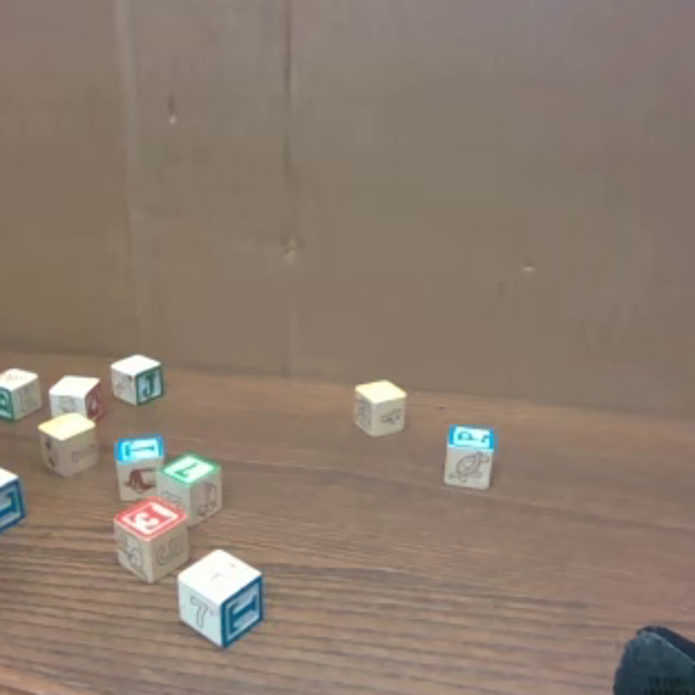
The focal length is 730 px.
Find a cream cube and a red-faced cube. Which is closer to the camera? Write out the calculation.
Cream cube: at (222, 586), depth ≈ 35.1 cm
Red-faced cube: at (153, 530), depth ≈ 39.4 cm
Comparison: 35.1 < 39.4
Closer to the camera: cream cube
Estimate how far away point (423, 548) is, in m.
0.426
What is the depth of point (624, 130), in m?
0.507
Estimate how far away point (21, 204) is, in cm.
67.0
